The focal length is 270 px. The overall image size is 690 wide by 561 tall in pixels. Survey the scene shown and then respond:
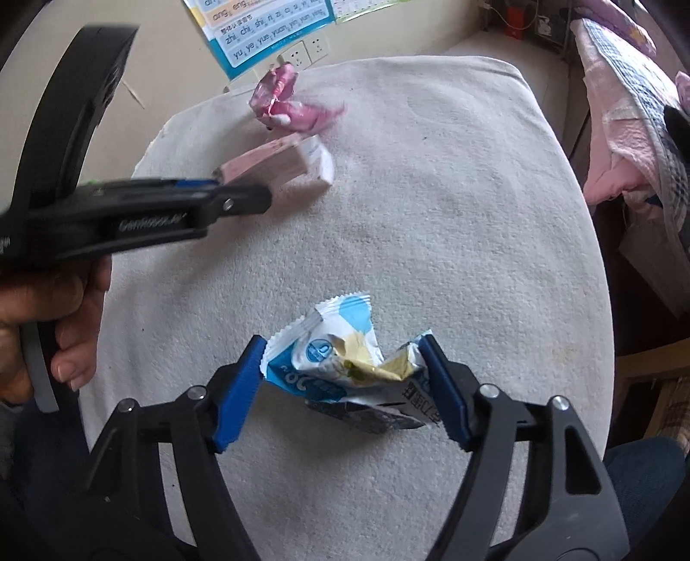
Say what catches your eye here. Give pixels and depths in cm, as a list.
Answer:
- crumpled blue-and-white snack wrapper (345, 362): 10.4 cm
- white cloth (453, 215): 15.8 cm

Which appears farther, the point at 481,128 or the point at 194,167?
the point at 194,167

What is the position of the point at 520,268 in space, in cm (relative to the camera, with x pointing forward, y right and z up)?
(13.5, 10.7, 0.2)

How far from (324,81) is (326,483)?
368 mm

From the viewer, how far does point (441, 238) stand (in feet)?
0.505

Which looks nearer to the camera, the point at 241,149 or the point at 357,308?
the point at 357,308

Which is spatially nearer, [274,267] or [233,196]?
[233,196]

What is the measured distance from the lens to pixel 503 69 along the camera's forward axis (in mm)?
204

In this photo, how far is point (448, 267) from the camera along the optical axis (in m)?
0.146

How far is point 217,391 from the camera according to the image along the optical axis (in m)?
0.075

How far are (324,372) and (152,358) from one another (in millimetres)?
165

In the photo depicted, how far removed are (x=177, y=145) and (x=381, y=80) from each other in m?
0.275

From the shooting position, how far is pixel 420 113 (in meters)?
0.200

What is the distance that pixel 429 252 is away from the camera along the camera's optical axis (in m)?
0.152

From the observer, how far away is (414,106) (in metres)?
0.205

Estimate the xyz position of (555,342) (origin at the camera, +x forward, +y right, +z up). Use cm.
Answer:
(11.4, 12.3, -4.1)

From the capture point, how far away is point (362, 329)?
119 mm

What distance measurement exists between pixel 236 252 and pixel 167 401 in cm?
13.0
